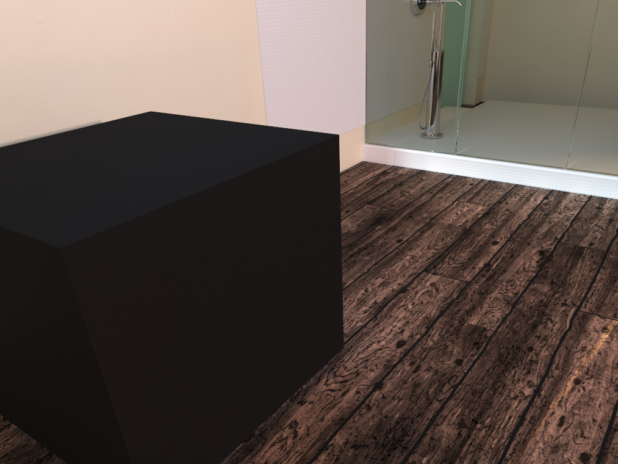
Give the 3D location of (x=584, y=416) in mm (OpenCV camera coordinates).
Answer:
(808, 542, 1568)

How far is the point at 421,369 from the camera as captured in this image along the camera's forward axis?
1.79 meters

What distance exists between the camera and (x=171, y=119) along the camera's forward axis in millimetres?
1814

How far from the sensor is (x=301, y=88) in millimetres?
3184

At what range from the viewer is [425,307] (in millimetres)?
2129

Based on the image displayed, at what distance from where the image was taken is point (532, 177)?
3308 millimetres

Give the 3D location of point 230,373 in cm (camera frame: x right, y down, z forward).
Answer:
(-20, 37, 140)

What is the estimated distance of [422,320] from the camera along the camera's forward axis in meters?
2.05

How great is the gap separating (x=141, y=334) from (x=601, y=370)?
4.80 ft

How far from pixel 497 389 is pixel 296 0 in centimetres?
228

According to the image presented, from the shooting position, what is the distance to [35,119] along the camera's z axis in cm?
195

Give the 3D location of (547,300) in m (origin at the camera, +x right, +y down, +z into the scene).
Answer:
(0.95, 0.27, 2.14)

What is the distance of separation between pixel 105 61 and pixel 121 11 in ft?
0.68

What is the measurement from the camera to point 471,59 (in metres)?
3.28

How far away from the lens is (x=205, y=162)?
133cm

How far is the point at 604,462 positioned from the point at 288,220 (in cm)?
106

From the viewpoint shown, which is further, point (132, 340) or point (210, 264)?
point (210, 264)

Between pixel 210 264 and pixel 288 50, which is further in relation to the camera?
pixel 288 50

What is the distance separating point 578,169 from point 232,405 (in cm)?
261

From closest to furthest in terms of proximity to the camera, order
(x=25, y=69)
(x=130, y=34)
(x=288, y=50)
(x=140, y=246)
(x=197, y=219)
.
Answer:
(x=140, y=246) < (x=197, y=219) < (x=25, y=69) < (x=130, y=34) < (x=288, y=50)

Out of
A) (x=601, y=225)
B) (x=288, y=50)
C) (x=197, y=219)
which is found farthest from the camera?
(x=288, y=50)

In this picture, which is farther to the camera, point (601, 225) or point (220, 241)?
point (601, 225)

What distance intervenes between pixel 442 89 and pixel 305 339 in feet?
7.65
